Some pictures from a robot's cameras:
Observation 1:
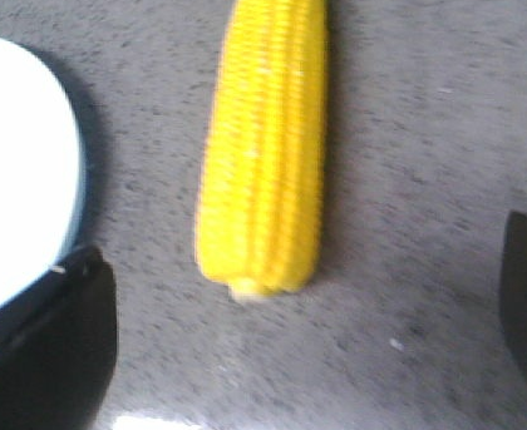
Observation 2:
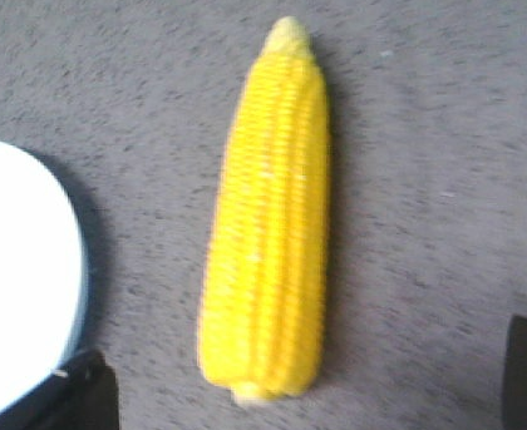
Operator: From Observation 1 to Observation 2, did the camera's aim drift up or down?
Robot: Up.
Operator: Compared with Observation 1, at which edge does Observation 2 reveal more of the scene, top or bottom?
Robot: Top.
